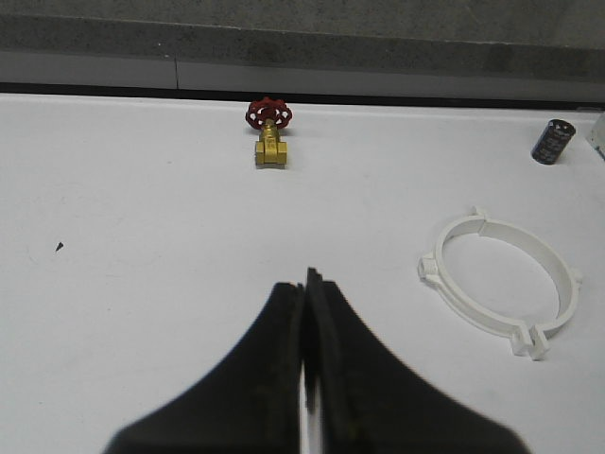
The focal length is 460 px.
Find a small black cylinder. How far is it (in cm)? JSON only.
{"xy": [558, 134], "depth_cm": 52.0}
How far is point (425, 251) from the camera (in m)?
0.442
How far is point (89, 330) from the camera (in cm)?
35.4
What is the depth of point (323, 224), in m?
0.452
